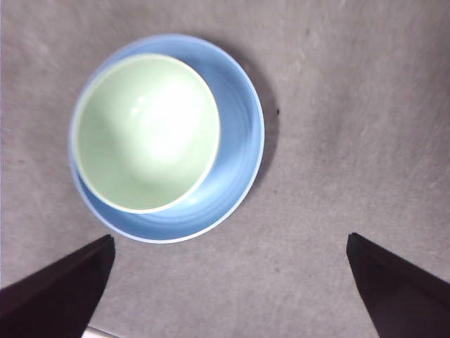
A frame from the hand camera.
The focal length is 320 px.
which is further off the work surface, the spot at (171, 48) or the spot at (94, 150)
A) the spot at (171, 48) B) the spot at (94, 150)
B) the spot at (94, 150)
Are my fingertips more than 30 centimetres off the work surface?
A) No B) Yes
A) No
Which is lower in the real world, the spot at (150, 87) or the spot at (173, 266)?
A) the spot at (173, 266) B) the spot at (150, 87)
A) the spot at (173, 266)
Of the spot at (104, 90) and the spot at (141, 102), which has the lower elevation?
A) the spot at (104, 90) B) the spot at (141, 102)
B) the spot at (141, 102)
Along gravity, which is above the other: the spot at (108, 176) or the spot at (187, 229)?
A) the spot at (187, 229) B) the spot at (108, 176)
B) the spot at (108, 176)
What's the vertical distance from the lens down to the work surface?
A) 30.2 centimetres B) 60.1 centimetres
A) 30.2 centimetres
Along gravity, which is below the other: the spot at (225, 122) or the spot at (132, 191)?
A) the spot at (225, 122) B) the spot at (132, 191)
A) the spot at (225, 122)
